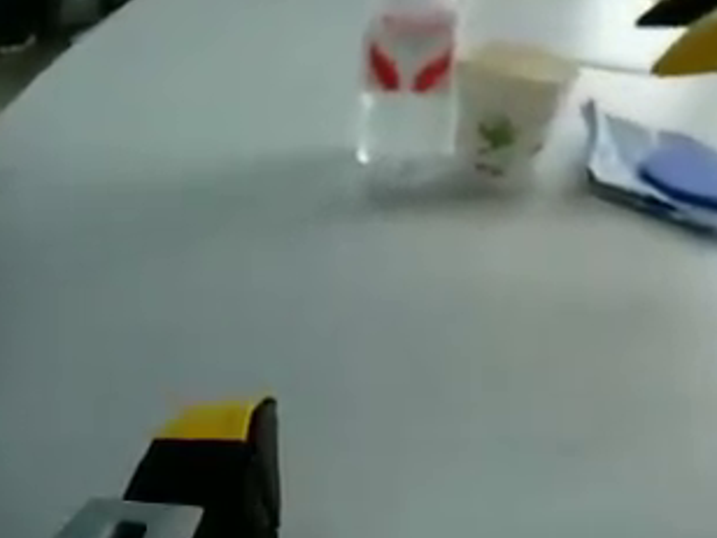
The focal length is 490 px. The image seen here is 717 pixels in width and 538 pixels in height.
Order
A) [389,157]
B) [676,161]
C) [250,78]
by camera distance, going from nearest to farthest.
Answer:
[389,157] → [676,161] → [250,78]

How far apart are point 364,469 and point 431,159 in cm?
18.6

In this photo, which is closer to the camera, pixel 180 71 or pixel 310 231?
pixel 310 231

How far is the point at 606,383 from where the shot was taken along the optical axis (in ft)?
0.639

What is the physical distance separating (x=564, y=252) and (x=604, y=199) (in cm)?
7.3

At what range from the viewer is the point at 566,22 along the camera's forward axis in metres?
0.652

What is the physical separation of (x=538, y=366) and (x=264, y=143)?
0.761 ft

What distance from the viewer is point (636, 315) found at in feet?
0.732

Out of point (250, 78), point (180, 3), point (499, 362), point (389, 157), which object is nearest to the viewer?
point (499, 362)

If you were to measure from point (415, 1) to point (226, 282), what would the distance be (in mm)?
166

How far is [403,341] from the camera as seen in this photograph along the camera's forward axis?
21.7 centimetres

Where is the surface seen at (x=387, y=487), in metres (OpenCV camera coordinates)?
(0.005, 0.079, 0.168)

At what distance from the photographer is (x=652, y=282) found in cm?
23.9

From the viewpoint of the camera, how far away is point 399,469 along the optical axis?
17.3 centimetres

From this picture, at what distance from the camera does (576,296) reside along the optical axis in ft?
0.768

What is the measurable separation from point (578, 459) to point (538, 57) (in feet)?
0.780

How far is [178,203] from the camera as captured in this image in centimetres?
28.3

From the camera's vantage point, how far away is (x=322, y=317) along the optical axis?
226 millimetres

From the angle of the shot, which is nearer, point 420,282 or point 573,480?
point 573,480

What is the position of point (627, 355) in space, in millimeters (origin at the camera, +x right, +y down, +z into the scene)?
(122, 44, 205)

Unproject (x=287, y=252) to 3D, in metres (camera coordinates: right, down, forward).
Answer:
(-0.037, -0.007, 0.257)

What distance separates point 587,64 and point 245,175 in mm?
441

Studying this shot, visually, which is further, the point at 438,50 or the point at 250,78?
the point at 250,78
